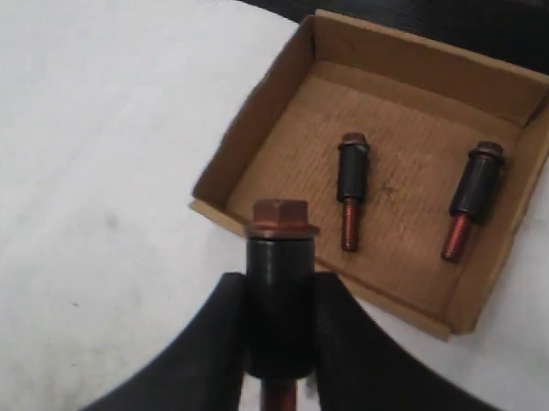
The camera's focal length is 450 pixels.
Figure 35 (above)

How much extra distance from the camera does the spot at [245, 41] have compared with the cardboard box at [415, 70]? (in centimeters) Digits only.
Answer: 5.5
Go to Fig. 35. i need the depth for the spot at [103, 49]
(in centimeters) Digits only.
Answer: 36.2
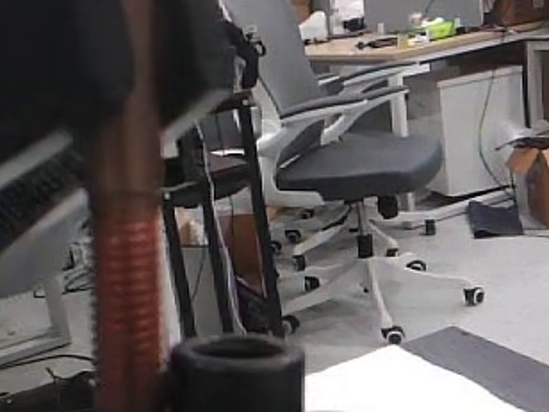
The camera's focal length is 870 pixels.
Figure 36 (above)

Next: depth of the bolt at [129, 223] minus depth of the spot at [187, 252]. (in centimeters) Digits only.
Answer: -236.8
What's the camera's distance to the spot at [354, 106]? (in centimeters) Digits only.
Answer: 266.8
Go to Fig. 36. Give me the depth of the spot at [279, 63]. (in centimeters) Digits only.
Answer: 253.9
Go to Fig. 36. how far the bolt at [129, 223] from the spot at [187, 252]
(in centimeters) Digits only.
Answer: 238.2
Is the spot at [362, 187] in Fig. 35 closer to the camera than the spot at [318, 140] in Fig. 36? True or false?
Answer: True.
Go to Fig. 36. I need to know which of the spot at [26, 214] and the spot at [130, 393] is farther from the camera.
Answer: spot at [26, 214]
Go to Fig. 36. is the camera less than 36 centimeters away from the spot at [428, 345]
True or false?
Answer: False.
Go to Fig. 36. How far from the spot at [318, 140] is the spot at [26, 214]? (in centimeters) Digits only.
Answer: 265.3
